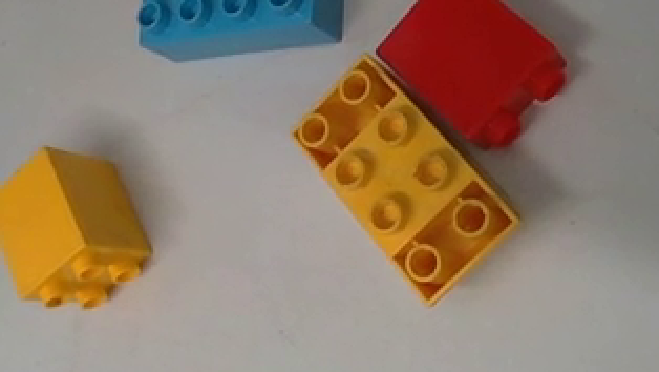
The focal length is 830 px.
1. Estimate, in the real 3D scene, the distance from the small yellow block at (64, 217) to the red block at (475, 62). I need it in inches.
5.1
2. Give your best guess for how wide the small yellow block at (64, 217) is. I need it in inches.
1.7
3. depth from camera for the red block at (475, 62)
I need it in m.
0.212
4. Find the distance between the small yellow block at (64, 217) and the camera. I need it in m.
0.251
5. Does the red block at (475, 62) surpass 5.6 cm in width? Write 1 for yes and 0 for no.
0
